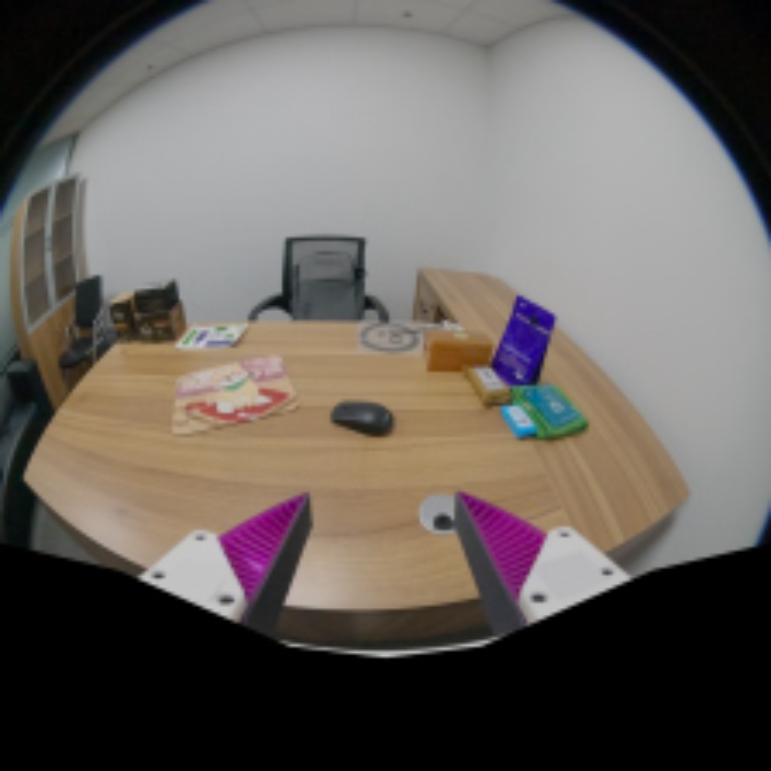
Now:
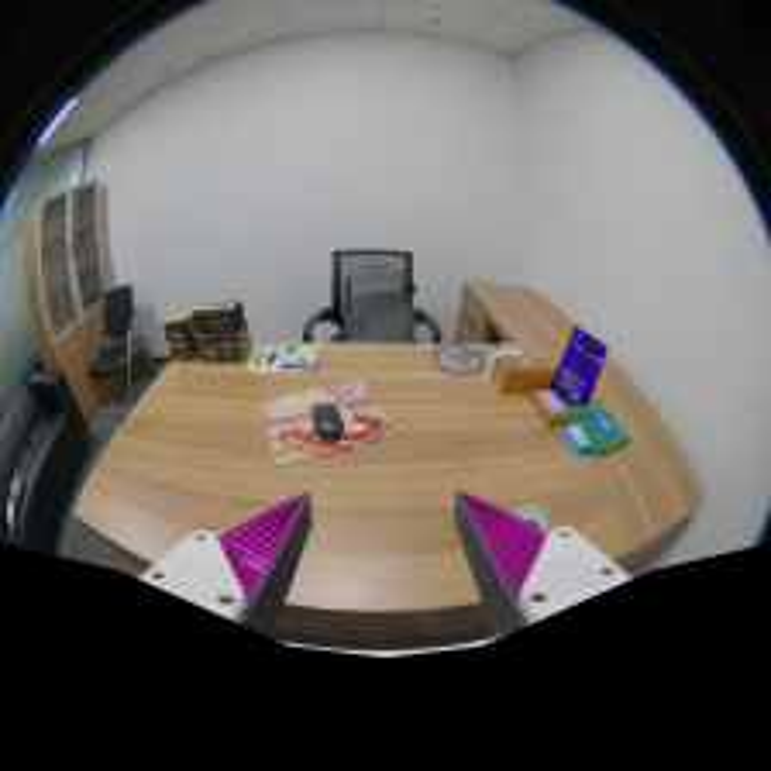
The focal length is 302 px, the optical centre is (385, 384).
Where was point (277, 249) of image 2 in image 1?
[236, 238]
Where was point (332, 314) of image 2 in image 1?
[281, 301]
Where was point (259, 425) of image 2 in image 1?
[171, 397]
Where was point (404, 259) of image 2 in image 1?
[356, 245]
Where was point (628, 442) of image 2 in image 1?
[586, 428]
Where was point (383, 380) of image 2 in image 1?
[302, 355]
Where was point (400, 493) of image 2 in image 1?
[288, 470]
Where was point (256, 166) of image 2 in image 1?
[221, 158]
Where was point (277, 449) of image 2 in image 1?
[179, 419]
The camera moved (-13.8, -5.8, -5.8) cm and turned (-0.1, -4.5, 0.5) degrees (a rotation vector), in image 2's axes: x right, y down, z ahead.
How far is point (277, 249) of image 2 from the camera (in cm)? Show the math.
Match in image 1: (236, 238)
Lens distortion: too large to triangulate
Depth ≈ 172.8 cm
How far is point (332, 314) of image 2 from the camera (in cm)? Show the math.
Match in image 1: (281, 301)
Lens distortion: too large to triangulate
Depth ≈ 150.3 cm
